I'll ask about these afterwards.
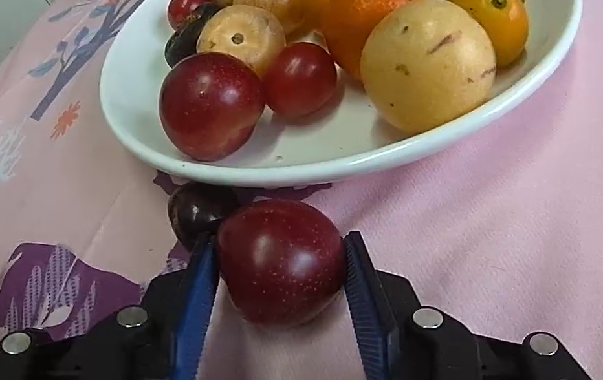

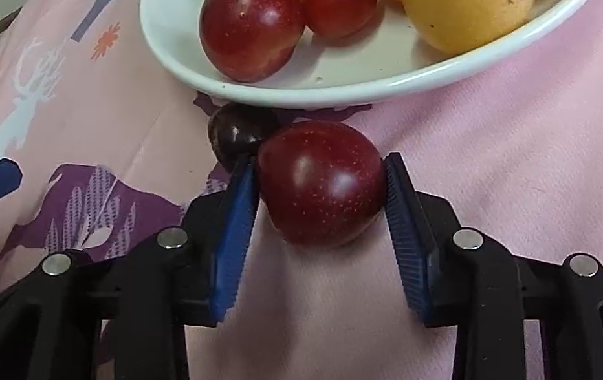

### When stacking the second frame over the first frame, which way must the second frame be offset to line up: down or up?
Down.

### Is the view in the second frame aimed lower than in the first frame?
Yes.

